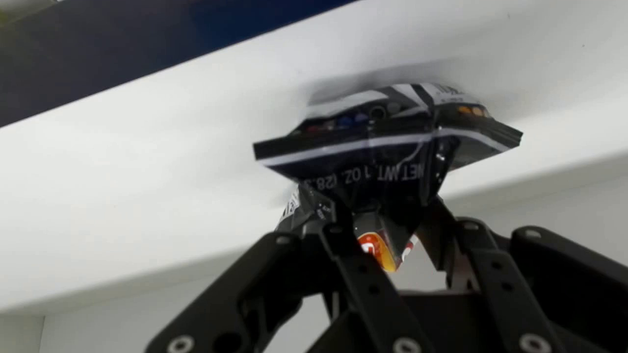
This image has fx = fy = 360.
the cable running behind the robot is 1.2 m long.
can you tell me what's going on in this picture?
dark gripper fingers are around a crinkled, shiny packet against a white surface.
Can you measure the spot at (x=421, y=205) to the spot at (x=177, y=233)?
0.224 m.
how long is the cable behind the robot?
1.2 m
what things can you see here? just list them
a shiny packet, gripper fingers, a white surface, a dark blue strip
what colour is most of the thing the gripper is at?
it's mostly black.
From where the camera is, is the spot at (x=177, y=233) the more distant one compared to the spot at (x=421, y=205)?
Yes.
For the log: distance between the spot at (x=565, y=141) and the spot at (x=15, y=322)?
0.638 m.
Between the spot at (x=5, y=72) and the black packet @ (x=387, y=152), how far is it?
0.182 m.
